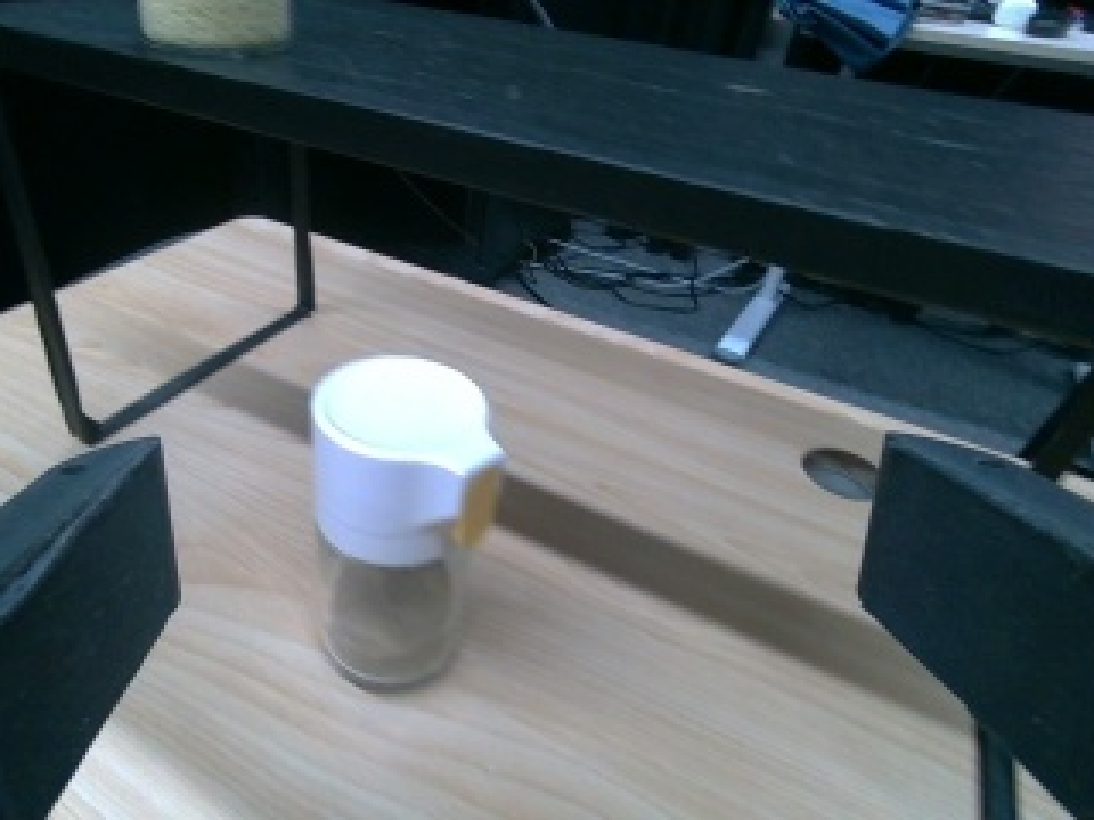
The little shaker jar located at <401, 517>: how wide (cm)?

6.0 cm

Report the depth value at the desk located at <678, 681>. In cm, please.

30.5 cm

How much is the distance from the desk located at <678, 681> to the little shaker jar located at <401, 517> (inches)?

6.0 in

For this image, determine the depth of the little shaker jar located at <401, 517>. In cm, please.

23.3 cm

